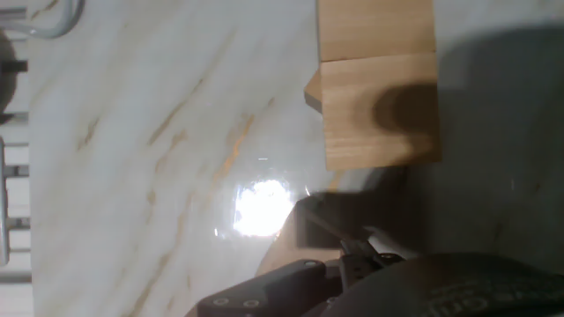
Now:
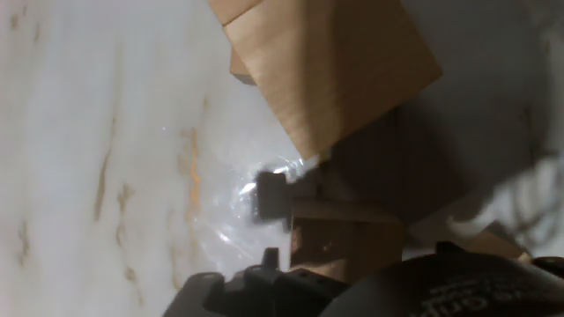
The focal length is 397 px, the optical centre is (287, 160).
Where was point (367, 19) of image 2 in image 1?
[411, 102]
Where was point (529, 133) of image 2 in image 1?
[492, 243]
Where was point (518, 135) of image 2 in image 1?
[484, 240]
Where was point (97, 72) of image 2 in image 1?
[207, 43]
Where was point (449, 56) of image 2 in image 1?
[461, 158]
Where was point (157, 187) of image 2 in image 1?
[205, 143]
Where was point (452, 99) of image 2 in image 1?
[448, 190]
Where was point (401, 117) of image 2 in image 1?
[405, 184]
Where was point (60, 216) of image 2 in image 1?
[125, 128]
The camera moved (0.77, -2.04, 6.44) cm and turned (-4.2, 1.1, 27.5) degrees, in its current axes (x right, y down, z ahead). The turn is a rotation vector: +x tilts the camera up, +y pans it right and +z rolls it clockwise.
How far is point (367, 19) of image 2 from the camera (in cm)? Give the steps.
In image 1: (411, 102)
Lens distortion: small
Without the rotation = (411, 102) rotated by (4.2, -1.1, -27.5) degrees = (357, 23)
Shift in x = 357 − 367 = -10 px
Pixels from centre = 357 − 287 = 70 px
Depth = (focal length × move right − pixels from centre × move ahead) / shift = (397 × 0.77 − 70 × 6.44) / (-10) = (305.69 − 450.8) / (-10) = -145.11 / (-10) = 14.5 cm
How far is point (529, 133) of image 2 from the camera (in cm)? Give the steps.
In image 1: (492, 243)
Lens distortion: small
Without the rotation = (492, 243) rotated by (4.2, -1.1, -27.5) degrees = (490, 113)
Shift in x = 490 − 529 = -39 px
Pixels from centre = 490 − 287 = 203 px
Depth = (focal length × move right − pixels from centre × move ahead) / shift = (397 × 0.77 − 203 × 6.44) / (-39) = (305.69 − 1307.32) / (-39) = -1001.63 / (-39) = 25.7 cm
